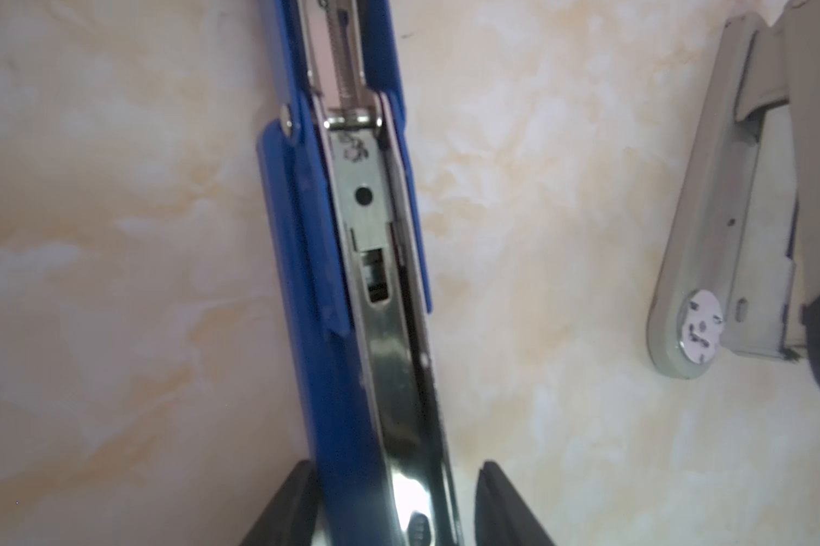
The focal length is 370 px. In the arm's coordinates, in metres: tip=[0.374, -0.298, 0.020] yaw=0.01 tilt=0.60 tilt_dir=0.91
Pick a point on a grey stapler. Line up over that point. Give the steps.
Grey stapler: at (795, 273)
Where the gripper would land: (392, 485)
Error right in the image ≈ 0.137 m
Error up in the image ≈ 0.050 m
Image right, in the arm's axes = (cos(yaw), sin(yaw)) = (cos(0.01), sin(0.01)) = (1.000, 0.010)
Image up, in the arm's axes = (-sin(yaw), cos(yaw)) = (-0.010, 1.000)
Move = error right · image right + error up · image up = 0.137 · (1.000, 0.010) + 0.050 · (-0.010, 1.000) = (0.137, 0.051) m
New position = tip + move = (0.374, -0.298) + (0.137, 0.051) = (0.511, -0.247) m
Length of the move = √(0.137² + 0.051²) = 0.146 m
Lined up already (within 0.02 m)? 0.146 ≥ 0.02, so no
